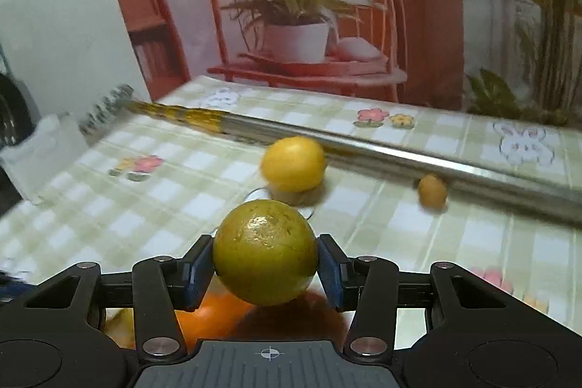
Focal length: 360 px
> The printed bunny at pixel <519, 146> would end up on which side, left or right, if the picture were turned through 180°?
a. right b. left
b
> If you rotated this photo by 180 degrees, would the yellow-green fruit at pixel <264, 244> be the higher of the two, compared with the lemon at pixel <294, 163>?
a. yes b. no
a
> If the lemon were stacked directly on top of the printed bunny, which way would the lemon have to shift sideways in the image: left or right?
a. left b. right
b
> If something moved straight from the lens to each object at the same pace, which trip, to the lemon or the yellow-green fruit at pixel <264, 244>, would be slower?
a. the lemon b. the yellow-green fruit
a
